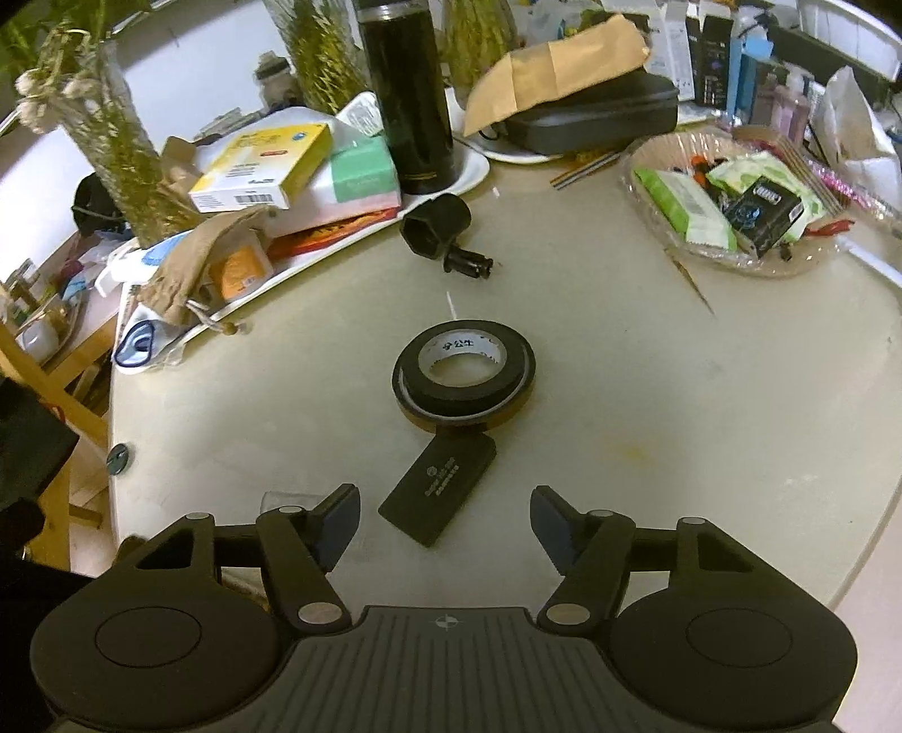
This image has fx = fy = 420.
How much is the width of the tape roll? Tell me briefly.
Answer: Around 8.6 cm, I'd say.
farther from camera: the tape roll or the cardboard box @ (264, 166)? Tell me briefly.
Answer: The cardboard box is more distant.
